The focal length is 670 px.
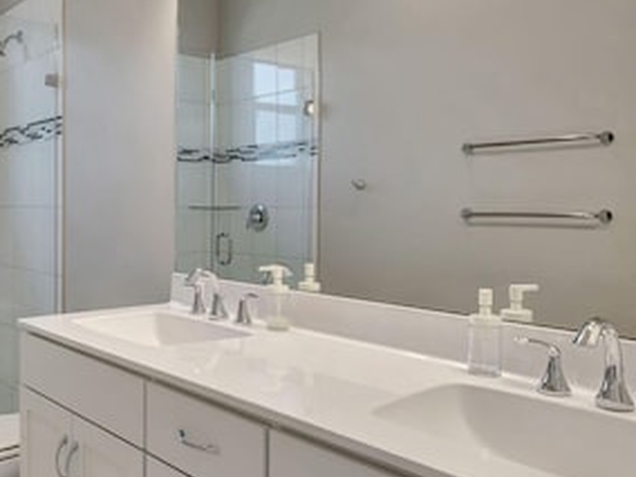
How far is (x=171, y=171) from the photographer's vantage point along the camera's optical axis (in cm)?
205

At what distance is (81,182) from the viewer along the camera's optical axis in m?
2.39

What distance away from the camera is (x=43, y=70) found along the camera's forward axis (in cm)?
259

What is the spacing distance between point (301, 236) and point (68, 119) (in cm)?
125

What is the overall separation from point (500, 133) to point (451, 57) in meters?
0.20

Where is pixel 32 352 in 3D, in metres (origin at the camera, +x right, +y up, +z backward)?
(-0.74, -0.30, -1.66)

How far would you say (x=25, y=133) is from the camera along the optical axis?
274cm

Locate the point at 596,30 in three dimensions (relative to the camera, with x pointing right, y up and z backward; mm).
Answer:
(461, 356, -1208)

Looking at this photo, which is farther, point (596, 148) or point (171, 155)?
point (171, 155)

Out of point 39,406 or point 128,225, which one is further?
point 128,225

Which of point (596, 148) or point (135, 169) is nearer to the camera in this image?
point (596, 148)

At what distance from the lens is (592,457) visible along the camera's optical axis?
108 centimetres

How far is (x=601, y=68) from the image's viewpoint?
1.21m

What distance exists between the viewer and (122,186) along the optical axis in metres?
2.23

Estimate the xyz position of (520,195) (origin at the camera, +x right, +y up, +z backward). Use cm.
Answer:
(36, 8, -131)

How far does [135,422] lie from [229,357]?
0.23 m

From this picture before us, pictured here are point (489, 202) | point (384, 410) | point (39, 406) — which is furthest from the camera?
point (39, 406)

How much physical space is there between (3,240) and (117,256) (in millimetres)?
987

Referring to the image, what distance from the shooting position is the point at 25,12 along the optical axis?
2720mm

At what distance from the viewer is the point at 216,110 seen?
1.95 meters

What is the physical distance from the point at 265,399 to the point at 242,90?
41.5 inches

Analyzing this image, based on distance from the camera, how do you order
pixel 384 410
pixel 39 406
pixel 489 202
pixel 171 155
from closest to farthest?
pixel 384 410, pixel 489 202, pixel 39 406, pixel 171 155

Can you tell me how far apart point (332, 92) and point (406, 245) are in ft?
1.35
